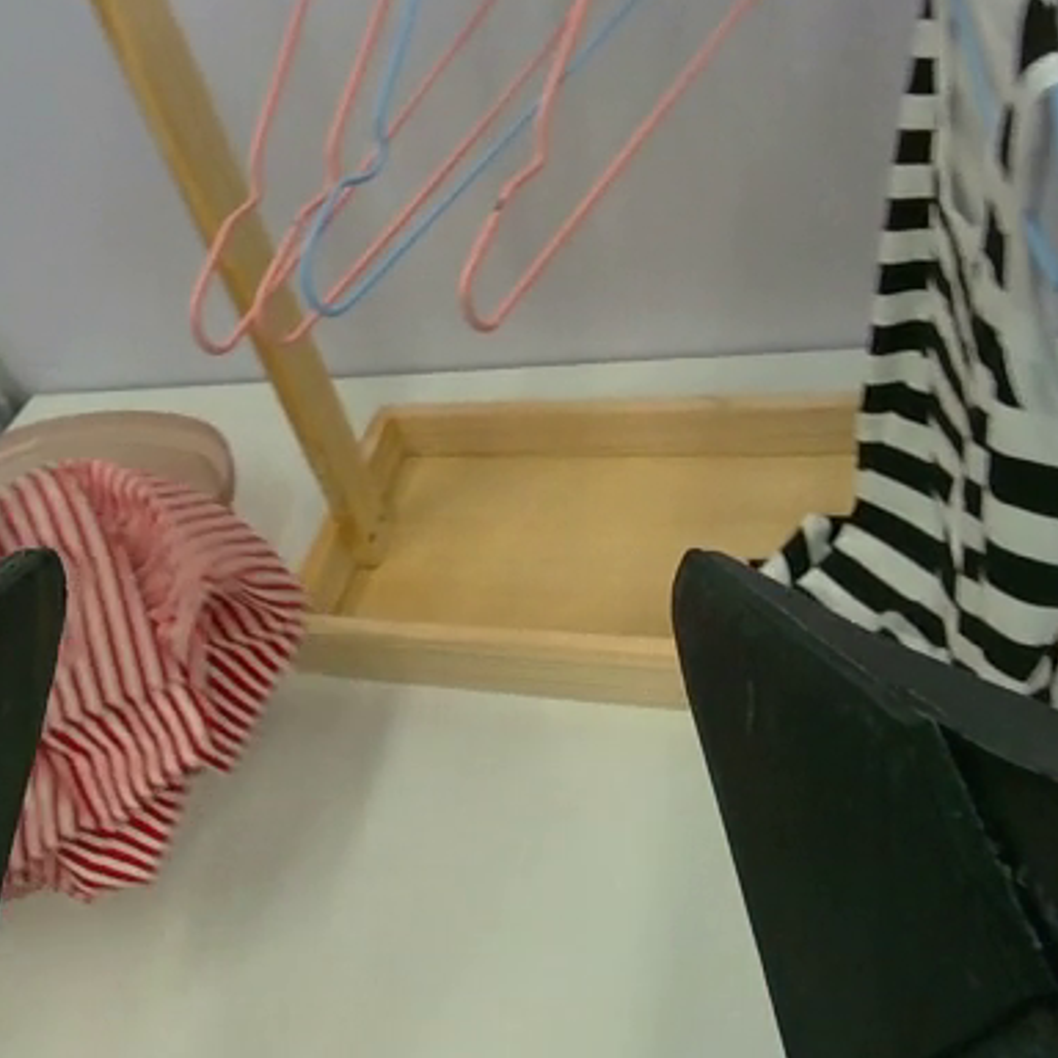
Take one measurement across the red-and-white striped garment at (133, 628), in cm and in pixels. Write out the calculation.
Actual size ≈ 18.2 cm
Endpoints: (103, 462), (171, 833)
Size in pixels = √((171 - 103)² + (833 - 462)²) = 377 px
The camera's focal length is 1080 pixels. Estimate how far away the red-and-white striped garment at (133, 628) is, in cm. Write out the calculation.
Depth = focal length · actual size / size in pixels = 1080 · 18.2 / 377 = 52.1 cm
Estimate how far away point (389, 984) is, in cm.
59.2
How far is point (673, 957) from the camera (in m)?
0.556
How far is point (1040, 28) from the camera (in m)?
0.310
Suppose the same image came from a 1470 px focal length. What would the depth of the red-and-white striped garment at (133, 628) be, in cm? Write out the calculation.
Depth = focal length · actual size / size in pixels = 1470 · 18.2 / 377 = 71.0 cm
